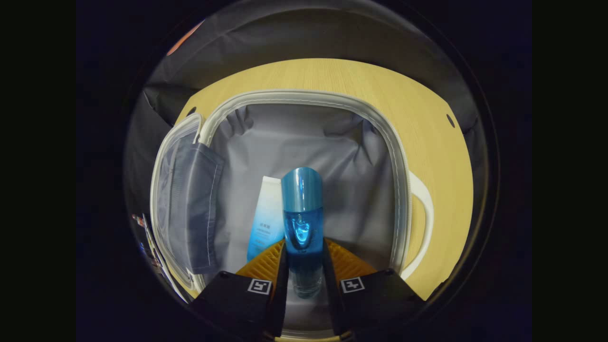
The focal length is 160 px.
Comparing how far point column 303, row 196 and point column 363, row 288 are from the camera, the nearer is point column 363, row 288.
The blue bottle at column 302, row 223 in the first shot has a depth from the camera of 11.4 centimeters.
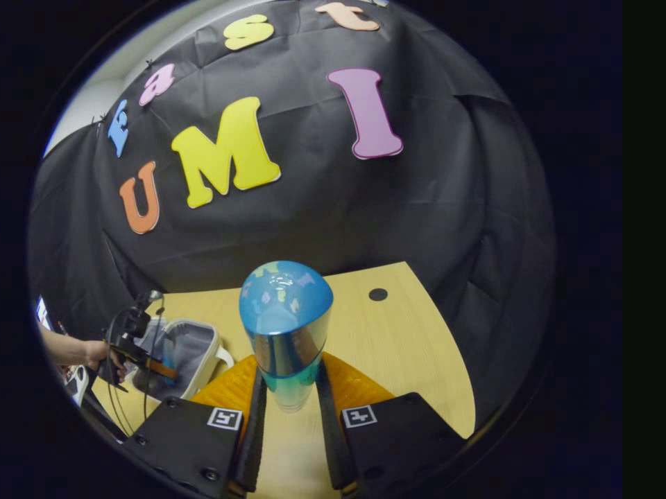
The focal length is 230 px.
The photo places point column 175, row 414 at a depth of 4.7 centimeters.
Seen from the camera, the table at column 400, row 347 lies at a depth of 45.3 centimeters.
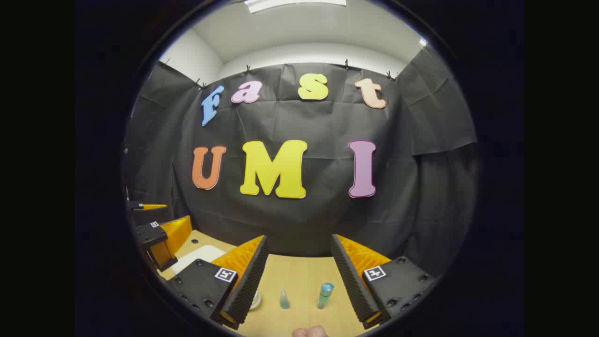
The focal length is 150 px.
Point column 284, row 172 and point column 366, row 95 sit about 75.1 centimeters from each other.
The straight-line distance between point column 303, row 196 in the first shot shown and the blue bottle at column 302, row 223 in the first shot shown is 2.4 centimeters.
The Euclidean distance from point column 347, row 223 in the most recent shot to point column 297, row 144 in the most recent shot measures 52.8 centimeters.
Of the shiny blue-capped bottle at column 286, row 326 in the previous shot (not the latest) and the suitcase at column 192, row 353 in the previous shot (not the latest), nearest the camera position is the shiny blue-capped bottle.
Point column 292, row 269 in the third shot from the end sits 11.8 centimeters from the camera.
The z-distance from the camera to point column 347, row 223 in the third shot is 73.8 centimeters.
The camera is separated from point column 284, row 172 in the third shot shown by 76.9 centimeters.
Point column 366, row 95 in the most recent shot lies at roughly 74.6 centimeters from the camera.
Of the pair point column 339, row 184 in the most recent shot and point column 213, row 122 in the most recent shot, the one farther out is point column 213, row 122 in the most recent shot.
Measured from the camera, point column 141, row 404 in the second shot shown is 29.6 centimeters away.
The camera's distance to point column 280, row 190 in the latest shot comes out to 76.9 centimeters.
